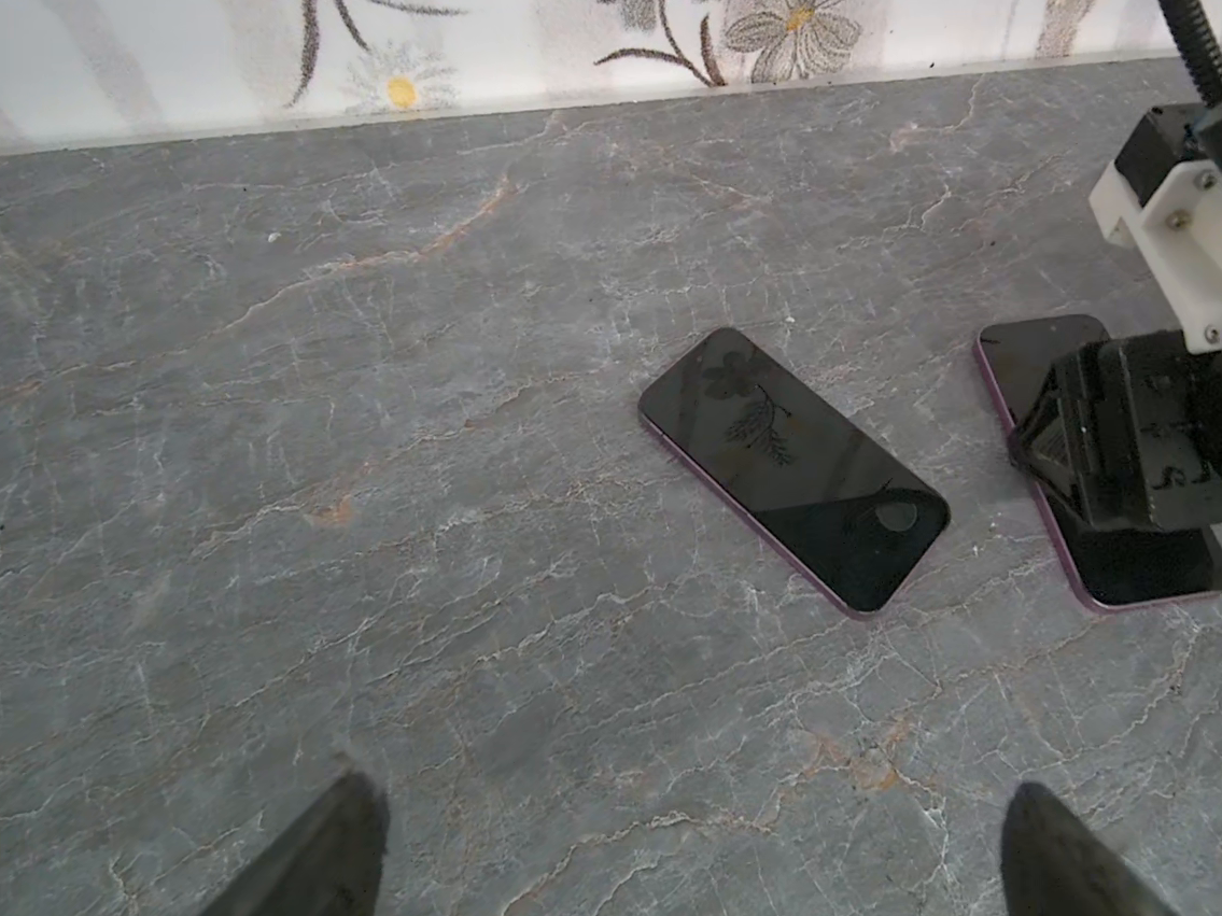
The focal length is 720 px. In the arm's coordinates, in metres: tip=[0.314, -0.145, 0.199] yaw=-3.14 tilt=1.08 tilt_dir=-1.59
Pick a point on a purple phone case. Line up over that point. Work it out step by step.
Purple phone case: at (1009, 424)
Where the gripper would land: (660, 898)
Gap right in the picture ≈ 0.169 m
Gap up in the picture ≈ 0.185 m
Picture right, in the arm's axes = (cos(yaw), sin(yaw)) = (cos(-3.14), sin(-3.14)) = (-1.000, -0.002)
Picture up, in the arm's axes = (-sin(yaw), cos(yaw)) = (0.002, -1.000)
Move = gap right · picture right + gap up · picture up = 0.169 · (-1.000, -0.002) + 0.185 · (0.002, -1.000) = (-0.169, -0.185) m
Target = tip + move = (0.314, -0.145) + (-0.169, -0.185) = (0.145, -0.330) m
Distance to move = √((-0.169)² + (-0.185)²) = 0.251 m
Lined up to begin with (within 0.02 m)? 0.251 ≥ 0.02, so no
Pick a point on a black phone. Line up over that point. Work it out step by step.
Black phone: at (772, 447)
Where the gripper would land: (660, 898)
Gap right in the picture ≈ 0.050 m
Gap up in the picture ≈ 0.168 m
Picture right, in the arm's axes = (cos(yaw), sin(yaw)) = (cos(-3.14), sin(-3.14)) = (-1.000, -0.002)
Picture up, in the arm's axes = (-sin(yaw), cos(yaw)) = (0.002, -1.000)
Move = gap right · picture right + gap up · picture up = 0.050 · (-1.000, -0.002) + 0.168 · (0.002, -1.000) = (-0.050, -0.168) m
Target = tip + move = (0.314, -0.145) + (-0.050, -0.168) = (0.264, -0.313) m
Distance to move = √((-0.050)² + (-0.168)²) = 0.175 m
Lined up to begin with (within 0.02 m)? 0.175 ≥ 0.02, so no
